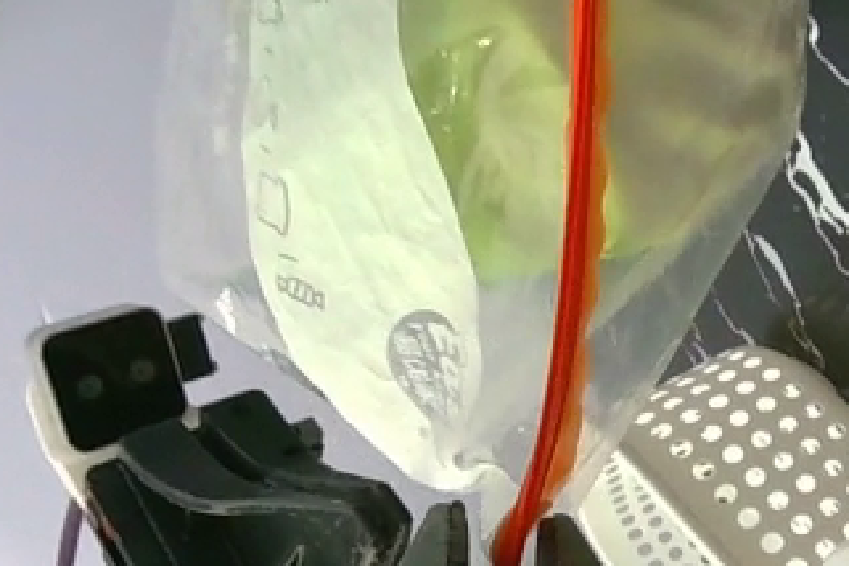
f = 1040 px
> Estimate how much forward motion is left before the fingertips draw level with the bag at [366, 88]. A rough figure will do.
4cm in the pointing direction.
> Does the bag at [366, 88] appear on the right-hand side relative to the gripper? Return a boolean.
False
